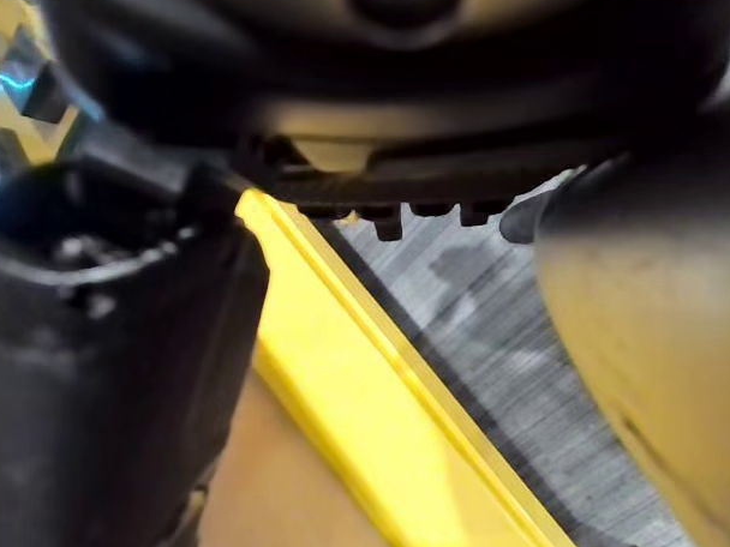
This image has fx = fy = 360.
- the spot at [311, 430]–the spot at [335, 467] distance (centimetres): 5.6
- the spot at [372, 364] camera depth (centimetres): 49.7
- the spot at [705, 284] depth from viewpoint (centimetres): 6.5
